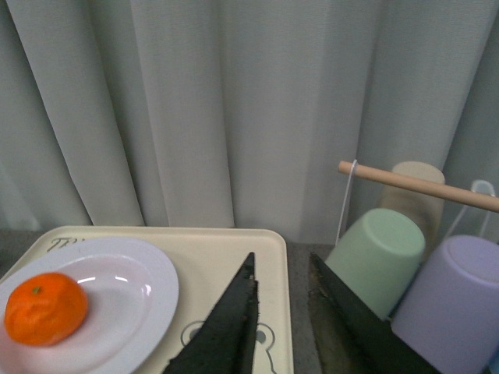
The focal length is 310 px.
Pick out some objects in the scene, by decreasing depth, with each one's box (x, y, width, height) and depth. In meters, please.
- cream tray: [2, 226, 291, 148]; 0.449 m
- white plate: [0, 237, 179, 137]; 0.413 m
- gray curtain: [0, 0, 499, 243]; 0.393 m
- beige cup: [377, 161, 68, 98]; 0.321 m
- wooden dowel: [338, 161, 161, 52]; 0.275 m
- green cup: [325, 208, 100, 111]; 0.248 m
- purple cup: [391, 235, 108, 139]; 0.230 m

